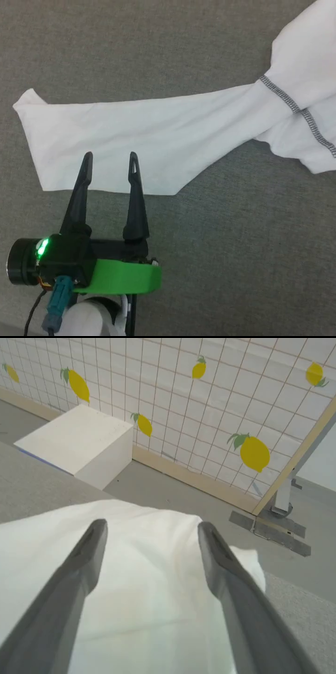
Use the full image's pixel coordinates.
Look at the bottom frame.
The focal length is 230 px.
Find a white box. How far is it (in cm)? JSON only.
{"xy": [77, 438], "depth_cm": 68.6}
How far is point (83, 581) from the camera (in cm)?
7.6
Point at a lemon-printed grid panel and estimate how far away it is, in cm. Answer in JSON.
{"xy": [218, 384], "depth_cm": 53.8}
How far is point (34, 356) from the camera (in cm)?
76.5
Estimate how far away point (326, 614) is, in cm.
20.7
